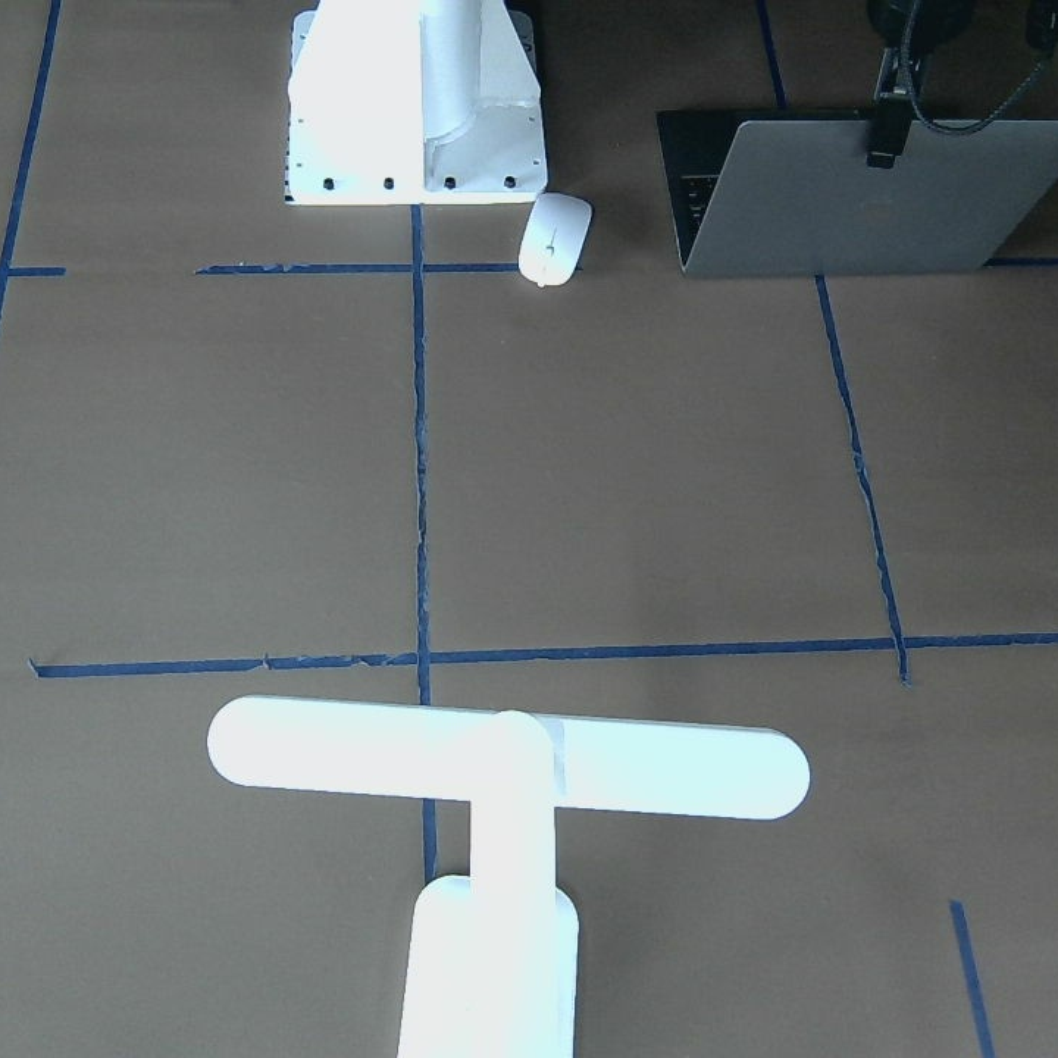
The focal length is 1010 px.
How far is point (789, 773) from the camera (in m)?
0.46
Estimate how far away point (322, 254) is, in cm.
100.3
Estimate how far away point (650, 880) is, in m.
0.77
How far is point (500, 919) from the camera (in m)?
0.43
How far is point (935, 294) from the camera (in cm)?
101.3
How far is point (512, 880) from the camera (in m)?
0.44
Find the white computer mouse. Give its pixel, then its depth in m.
(554, 234), 0.992 m
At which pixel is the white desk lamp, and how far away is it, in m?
(491, 958), 0.423 m
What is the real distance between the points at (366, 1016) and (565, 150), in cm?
83.7
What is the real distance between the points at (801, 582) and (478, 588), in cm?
28.1
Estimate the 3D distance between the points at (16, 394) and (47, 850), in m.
0.41
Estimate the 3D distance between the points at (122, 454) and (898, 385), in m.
0.72
